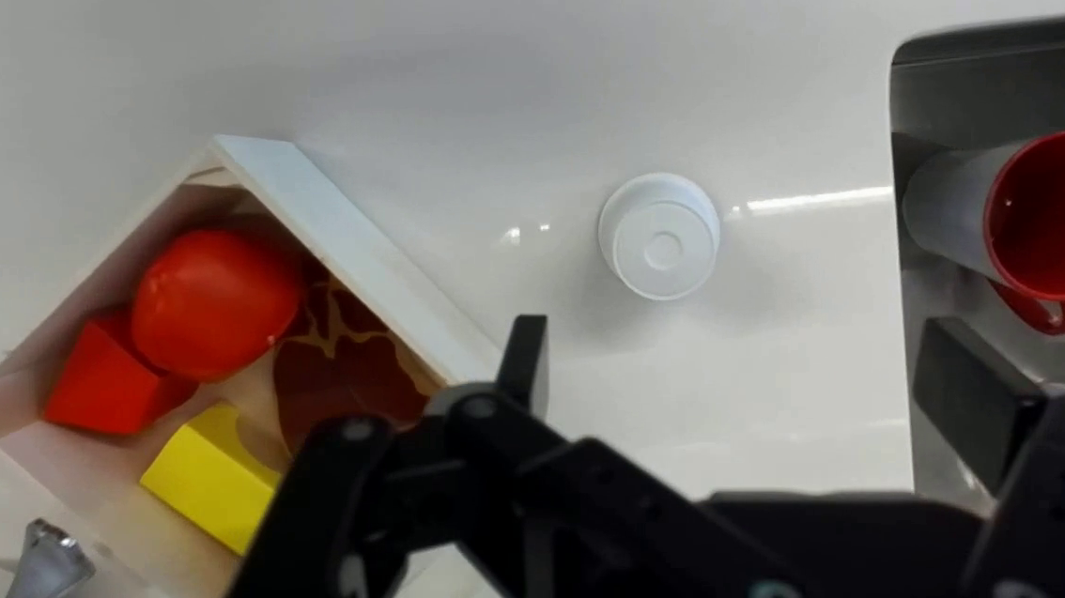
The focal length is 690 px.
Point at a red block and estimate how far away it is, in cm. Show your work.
Location: (113, 392)
Edges: (74, 350), (145, 426)
Size in the image = √((145 - 74)² + (426 - 350)²) = 104 px
Physical size ≈ 3.7 cm
Distance = focal length × physical size / size in the image = 690 × 3.7 / 104 = 24.5 cm
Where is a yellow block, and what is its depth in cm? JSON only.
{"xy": [208, 479], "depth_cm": 26.9}
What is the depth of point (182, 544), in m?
0.265
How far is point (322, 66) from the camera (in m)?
0.282
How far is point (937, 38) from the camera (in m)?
0.292
